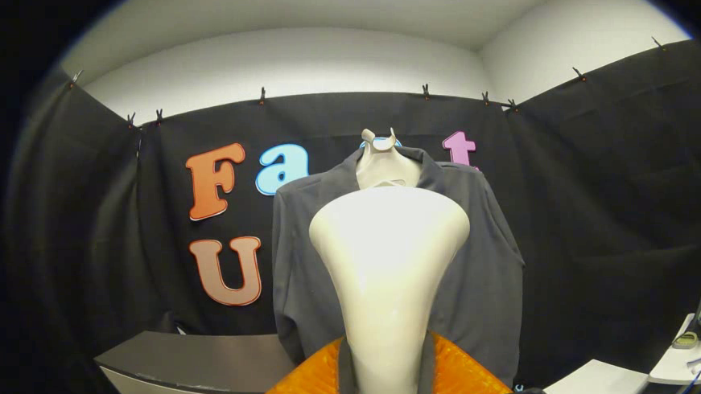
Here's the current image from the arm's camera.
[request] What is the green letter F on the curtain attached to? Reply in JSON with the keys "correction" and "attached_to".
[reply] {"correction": "The letter F is orange, not green", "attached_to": "black curtain"}
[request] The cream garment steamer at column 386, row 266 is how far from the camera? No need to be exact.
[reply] 0.13 m
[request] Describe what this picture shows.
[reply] A gripper with orange fingers holds a smooth cream object in front of a dark grey shirt, with black curtains and colourful letters behind it.
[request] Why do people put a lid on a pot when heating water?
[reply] A lid keeps the heat in, so the water boils faster.
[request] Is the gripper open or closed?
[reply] Closed around a cream object
